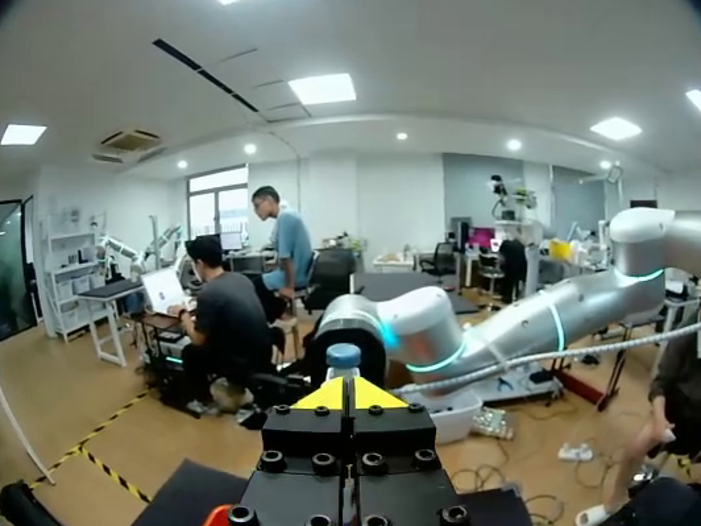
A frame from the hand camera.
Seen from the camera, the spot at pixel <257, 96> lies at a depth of 2.5m.
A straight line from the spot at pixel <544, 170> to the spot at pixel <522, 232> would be 4.1m long.
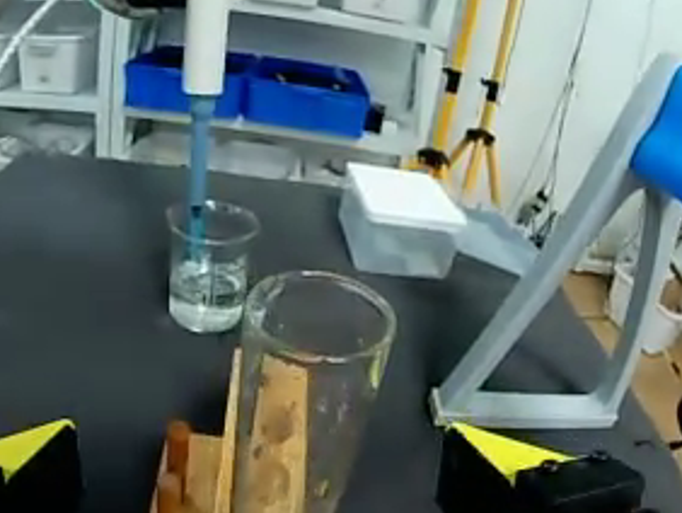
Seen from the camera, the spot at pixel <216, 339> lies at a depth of 0.4m.
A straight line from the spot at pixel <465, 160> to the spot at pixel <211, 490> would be 2.2m long.
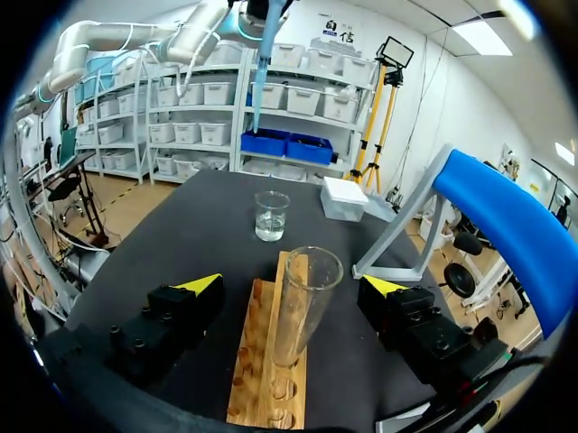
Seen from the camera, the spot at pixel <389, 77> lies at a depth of 1.4m.
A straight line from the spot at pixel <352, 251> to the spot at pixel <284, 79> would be 2.0m long.
